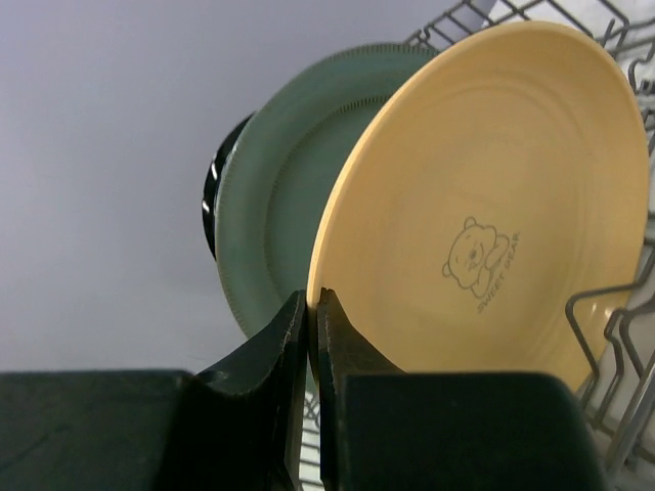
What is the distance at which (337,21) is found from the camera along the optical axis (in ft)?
1.641

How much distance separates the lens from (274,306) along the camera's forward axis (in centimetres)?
23.6

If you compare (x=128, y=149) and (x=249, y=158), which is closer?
(x=249, y=158)

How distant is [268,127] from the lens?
0.718ft

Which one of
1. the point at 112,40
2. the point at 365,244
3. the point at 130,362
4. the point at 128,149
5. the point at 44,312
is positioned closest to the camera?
the point at 365,244

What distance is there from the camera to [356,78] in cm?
22.2

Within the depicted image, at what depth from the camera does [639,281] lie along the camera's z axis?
8.23 inches

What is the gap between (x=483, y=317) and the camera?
196 mm

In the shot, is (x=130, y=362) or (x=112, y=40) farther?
(x=130, y=362)

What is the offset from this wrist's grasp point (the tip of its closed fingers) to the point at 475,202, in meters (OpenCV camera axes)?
(0.069, -0.040, 0.028)

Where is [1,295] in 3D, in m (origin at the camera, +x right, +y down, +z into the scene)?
(-0.445, 0.063, 0.542)

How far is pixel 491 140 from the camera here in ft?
0.561

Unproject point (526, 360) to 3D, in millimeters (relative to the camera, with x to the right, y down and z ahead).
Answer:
(103, 59, 210)

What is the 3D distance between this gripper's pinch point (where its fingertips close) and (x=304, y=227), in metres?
0.091

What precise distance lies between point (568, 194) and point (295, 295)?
0.149 metres

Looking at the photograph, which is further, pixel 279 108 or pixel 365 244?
pixel 279 108

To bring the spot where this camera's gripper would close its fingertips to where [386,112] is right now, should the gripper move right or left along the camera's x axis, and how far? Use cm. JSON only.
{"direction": "right", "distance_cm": 2.3}

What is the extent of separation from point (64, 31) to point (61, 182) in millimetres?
177

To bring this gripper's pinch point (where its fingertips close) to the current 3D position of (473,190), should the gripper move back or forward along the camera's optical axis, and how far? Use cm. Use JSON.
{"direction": "forward", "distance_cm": 2.6}

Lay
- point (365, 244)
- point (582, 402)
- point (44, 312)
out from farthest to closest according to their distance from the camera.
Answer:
1. point (44, 312)
2. point (582, 402)
3. point (365, 244)

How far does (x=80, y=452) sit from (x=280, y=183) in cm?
20.3

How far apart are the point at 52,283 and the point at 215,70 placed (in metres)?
0.366

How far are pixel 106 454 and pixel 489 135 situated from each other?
0.175m

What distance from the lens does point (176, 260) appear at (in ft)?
1.887

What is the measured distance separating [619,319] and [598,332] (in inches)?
0.49

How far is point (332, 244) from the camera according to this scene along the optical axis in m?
0.139

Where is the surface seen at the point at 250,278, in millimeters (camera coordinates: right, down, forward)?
(-45, 17, 231)
